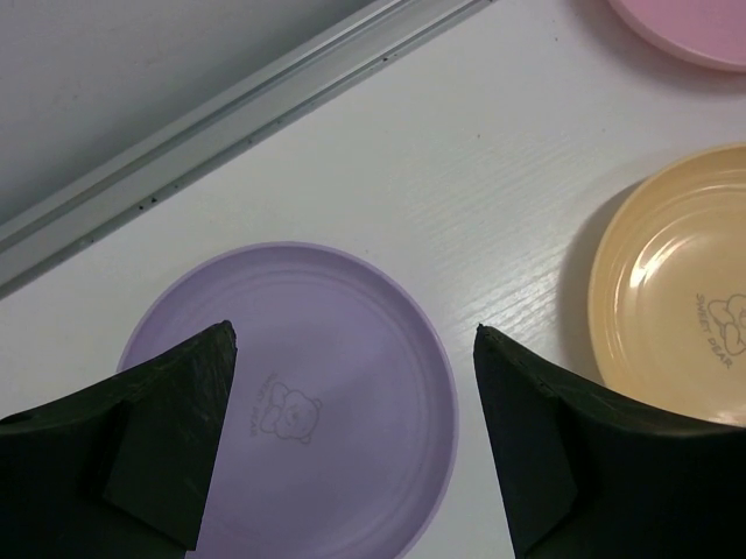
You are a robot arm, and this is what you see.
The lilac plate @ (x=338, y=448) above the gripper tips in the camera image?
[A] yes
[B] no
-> B
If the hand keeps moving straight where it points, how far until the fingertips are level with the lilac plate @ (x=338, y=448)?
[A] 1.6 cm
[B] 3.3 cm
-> A
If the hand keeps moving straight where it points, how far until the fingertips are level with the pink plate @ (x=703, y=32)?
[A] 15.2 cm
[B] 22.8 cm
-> B
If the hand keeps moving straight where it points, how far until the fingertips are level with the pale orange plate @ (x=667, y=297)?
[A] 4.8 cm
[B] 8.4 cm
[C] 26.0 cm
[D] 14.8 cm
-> B
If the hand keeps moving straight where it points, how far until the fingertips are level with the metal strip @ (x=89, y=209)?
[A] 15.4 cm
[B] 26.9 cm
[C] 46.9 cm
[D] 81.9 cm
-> A
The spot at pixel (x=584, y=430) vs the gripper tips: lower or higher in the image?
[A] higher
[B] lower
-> B
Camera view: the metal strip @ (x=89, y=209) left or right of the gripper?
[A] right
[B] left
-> B
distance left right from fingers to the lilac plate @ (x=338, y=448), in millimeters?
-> 16 mm left
